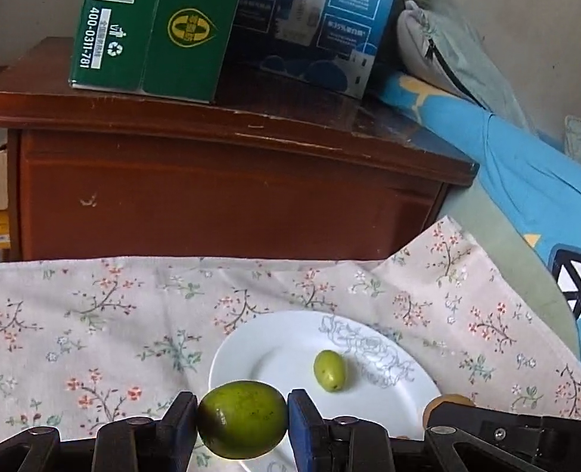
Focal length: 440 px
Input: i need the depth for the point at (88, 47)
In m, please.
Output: 0.283 m.
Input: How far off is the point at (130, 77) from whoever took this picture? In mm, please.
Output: 304 mm.
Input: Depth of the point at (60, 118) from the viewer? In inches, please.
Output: 11.5 in.
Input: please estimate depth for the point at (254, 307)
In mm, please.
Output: 395 mm.
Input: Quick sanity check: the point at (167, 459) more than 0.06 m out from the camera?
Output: Yes.
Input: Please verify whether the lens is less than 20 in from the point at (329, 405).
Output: Yes.
